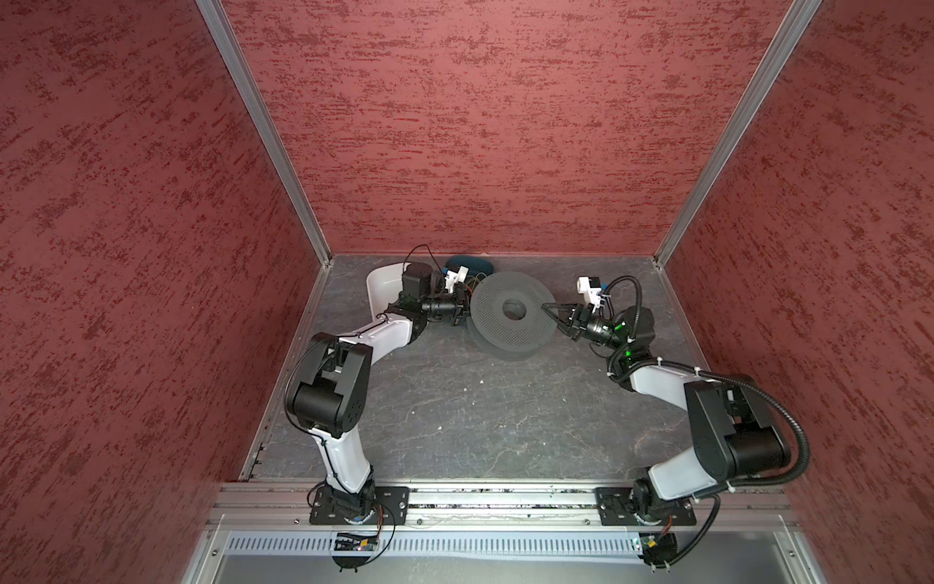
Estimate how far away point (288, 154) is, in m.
0.982
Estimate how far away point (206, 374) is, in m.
0.735
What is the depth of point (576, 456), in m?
0.831
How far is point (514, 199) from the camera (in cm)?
108.3
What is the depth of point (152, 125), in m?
0.609
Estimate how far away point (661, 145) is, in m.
0.951
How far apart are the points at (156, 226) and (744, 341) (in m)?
1.295
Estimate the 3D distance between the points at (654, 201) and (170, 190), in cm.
120.0
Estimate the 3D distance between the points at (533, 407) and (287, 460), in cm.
60.1
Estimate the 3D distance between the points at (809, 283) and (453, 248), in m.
0.945
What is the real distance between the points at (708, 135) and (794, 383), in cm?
63.7
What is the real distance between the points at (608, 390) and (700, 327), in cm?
39.0
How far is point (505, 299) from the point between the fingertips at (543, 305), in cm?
8.7
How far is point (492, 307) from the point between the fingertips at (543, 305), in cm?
11.8
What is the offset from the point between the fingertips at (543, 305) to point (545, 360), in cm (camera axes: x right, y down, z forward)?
4.0, 16.4, 18.6
